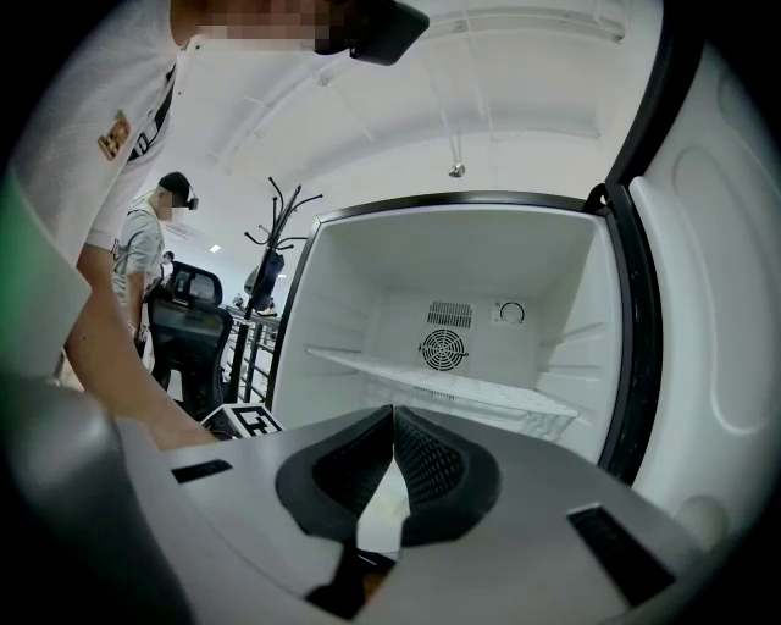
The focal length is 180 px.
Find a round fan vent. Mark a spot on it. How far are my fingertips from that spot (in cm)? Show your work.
Where the fingertips would meet: at (378, 399), depth ≈ 10.7 cm
Round fan vent: at (443, 346), depth ≈ 38.8 cm
Forward = object depth - fingertip depth = 38.8 - 10.7 = 28.1 cm
Right of the fingertips ≈ 12.2 cm
Down from the fingertips ≈ 1.9 cm
Total distance = √(forward² + right² + down²) = √(28.1² + 12.2² + 1.9²) = 30.7 cm
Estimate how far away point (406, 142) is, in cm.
216.5
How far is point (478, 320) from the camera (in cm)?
37.5
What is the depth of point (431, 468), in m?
0.069
